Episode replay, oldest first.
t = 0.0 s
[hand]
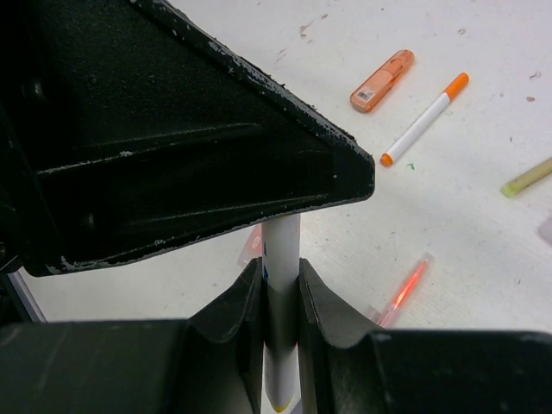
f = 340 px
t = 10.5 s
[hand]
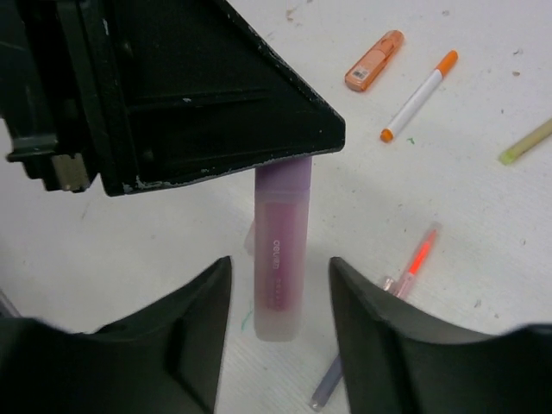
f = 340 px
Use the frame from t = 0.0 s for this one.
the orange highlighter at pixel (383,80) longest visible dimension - 0.09 metres
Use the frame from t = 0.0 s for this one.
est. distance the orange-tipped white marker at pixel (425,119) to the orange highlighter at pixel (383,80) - 0.06 metres
